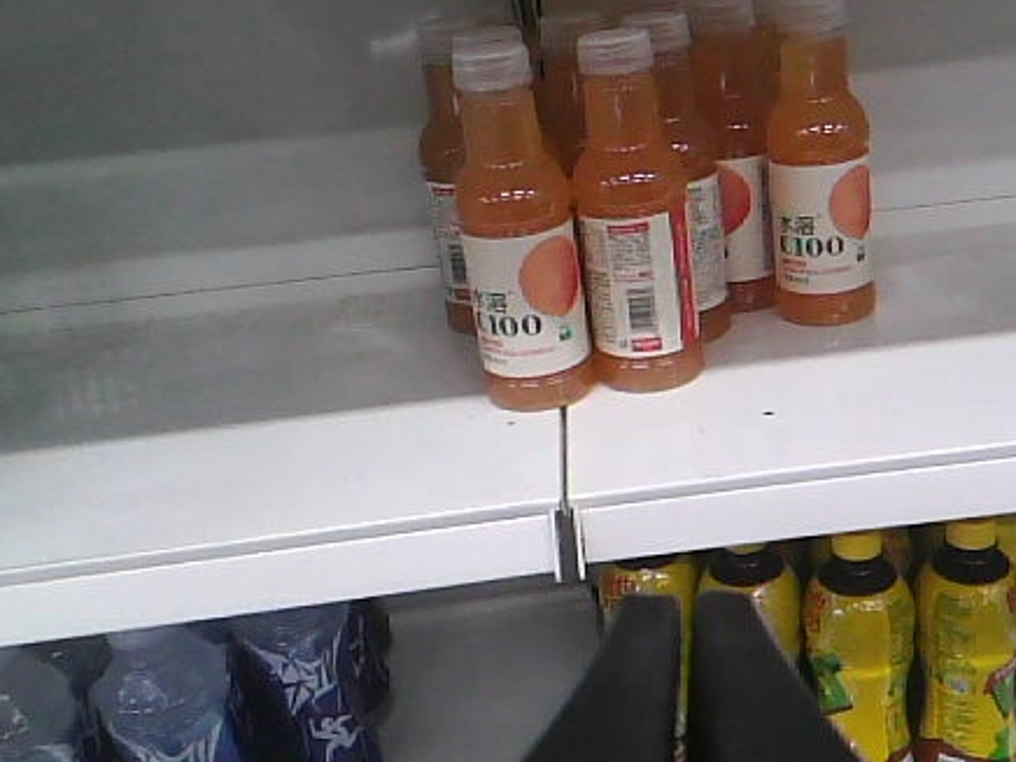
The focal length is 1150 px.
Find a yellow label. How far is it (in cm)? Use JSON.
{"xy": [861, 637], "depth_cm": 69.0}
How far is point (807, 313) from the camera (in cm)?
73.2
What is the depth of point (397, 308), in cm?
82.2
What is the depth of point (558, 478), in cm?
58.7
